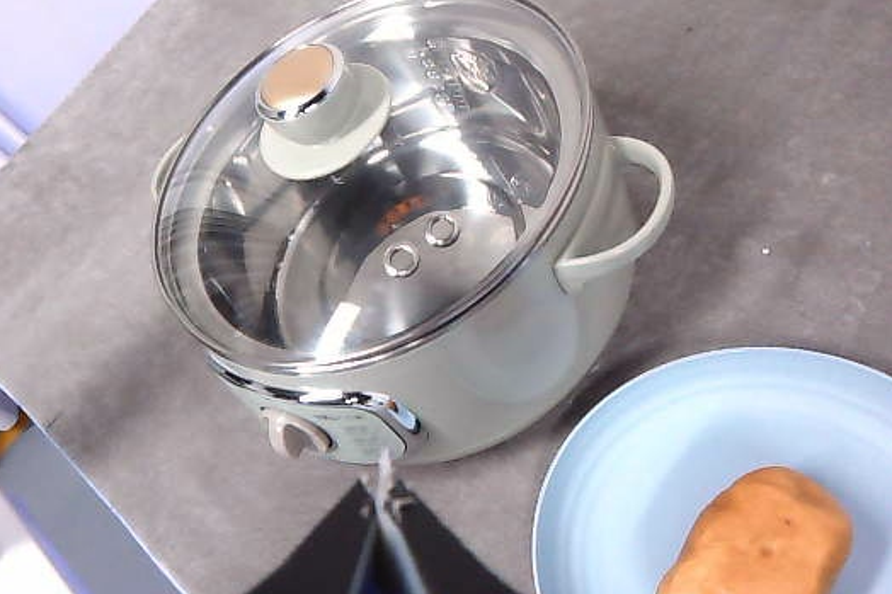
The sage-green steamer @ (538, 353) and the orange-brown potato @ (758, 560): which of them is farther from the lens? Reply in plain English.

Between the sage-green steamer @ (538, 353) and the orange-brown potato @ (758, 560), the more distant from the lens is the sage-green steamer.

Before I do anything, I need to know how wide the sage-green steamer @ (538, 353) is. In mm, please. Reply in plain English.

The width of the sage-green steamer @ (538, 353) is 220 millimeters.

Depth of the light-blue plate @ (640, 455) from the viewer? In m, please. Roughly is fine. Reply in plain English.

The distance from the camera to the light-blue plate @ (640, 455) is 0.39 meters.

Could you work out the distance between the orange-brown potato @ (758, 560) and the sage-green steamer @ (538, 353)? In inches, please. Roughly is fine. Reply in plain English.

The actual distance between the orange-brown potato @ (758, 560) and the sage-green steamer @ (538, 353) is close to 5 inches.

